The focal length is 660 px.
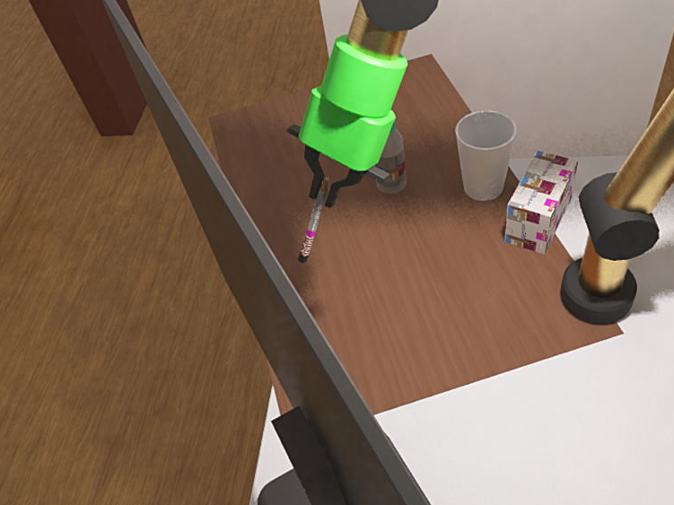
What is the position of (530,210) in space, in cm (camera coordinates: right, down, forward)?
(25.8, -5.6, 87.6)

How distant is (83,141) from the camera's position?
107.57 inches

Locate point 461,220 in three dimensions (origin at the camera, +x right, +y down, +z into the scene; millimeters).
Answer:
(187, -48, 987)

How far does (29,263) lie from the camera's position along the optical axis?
7.609ft

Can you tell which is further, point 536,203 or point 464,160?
point 464,160

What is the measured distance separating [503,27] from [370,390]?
0.751 meters

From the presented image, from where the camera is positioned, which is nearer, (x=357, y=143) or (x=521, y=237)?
(x=357, y=143)

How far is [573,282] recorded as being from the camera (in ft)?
2.778

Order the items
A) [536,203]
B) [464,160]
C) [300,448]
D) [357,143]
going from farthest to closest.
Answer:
1. [464,160]
2. [536,203]
3. [357,143]
4. [300,448]

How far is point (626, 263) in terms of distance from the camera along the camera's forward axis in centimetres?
78.2

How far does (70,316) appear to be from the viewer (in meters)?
2.138

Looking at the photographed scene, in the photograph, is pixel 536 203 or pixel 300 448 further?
pixel 536 203

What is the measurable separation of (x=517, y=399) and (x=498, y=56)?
0.729 meters

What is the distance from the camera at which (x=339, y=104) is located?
630 millimetres

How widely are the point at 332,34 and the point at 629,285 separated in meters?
0.735

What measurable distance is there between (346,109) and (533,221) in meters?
0.374

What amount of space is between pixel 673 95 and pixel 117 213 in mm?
2118

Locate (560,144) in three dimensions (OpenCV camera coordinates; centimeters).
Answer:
(47.7, -23.0, 140.8)

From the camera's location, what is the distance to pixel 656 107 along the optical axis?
7.824 feet

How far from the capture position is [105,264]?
226.5cm

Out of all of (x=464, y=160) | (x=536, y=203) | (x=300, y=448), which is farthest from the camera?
(x=464, y=160)

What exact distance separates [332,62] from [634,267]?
1.720ft

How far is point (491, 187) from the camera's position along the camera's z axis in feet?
3.214
